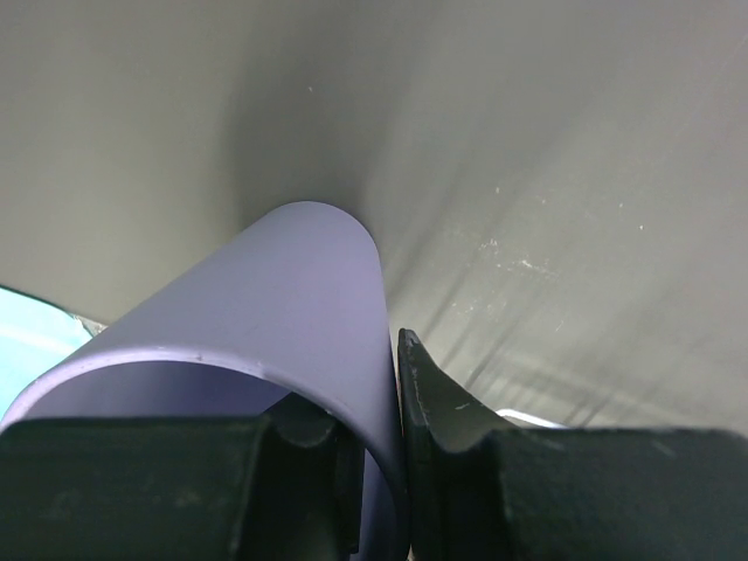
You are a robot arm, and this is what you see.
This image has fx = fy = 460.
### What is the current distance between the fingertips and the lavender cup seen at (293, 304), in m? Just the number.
0.048

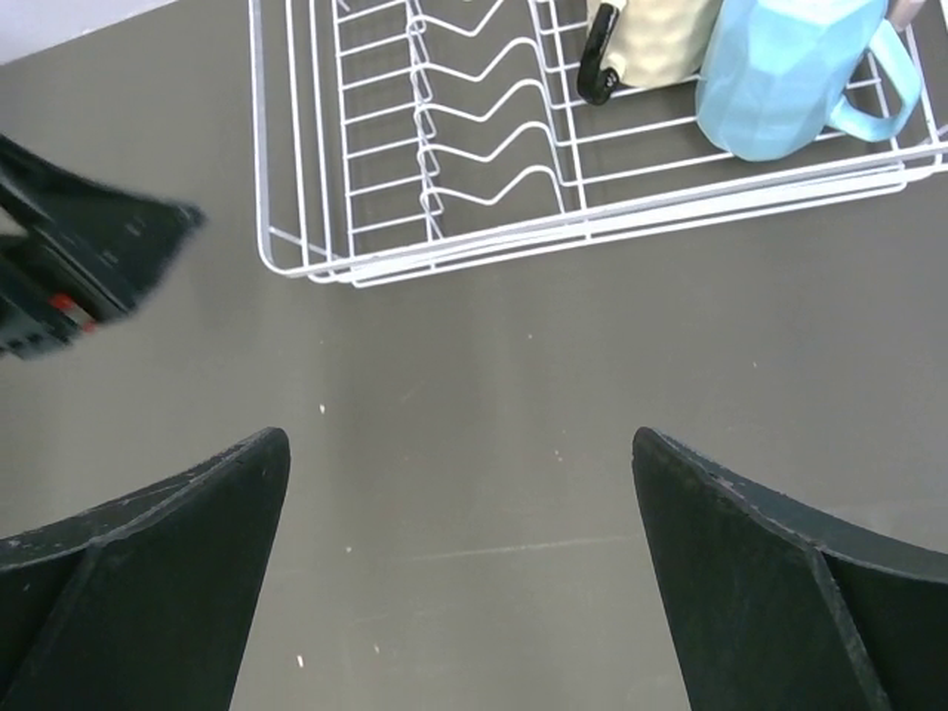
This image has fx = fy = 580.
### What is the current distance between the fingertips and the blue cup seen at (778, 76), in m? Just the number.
0.272

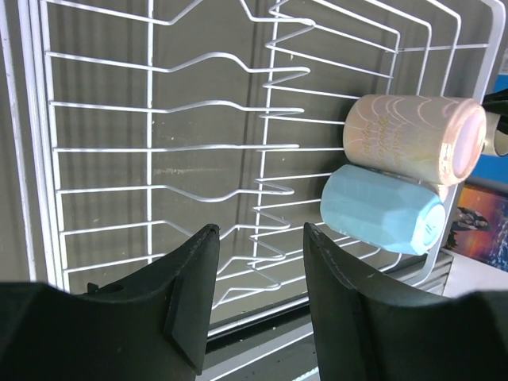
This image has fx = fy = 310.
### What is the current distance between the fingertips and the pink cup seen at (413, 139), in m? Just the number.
0.214

